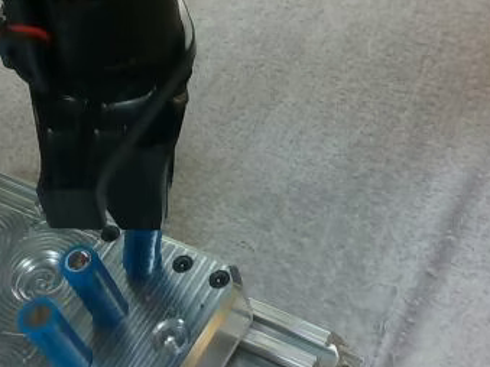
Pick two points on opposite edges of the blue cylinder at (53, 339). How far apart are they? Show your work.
Real size ≈ 1.6 cm
Opposite edges: (42, 350), (69, 325)
Size in the image = √((69 - 42)² + (350 - 325)²) = 37 px
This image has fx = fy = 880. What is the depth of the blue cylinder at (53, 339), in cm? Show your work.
Depth = focal length · real size / size in the image = 880 · 1.6 / 37 = 38.1 cm
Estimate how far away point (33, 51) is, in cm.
30.8
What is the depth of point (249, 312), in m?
0.446
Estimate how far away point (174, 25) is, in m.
0.323
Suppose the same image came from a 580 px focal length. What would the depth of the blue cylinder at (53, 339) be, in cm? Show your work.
Depth = focal length · real size / size in the image = 580 · 1.6 / 37 = 25.1 cm
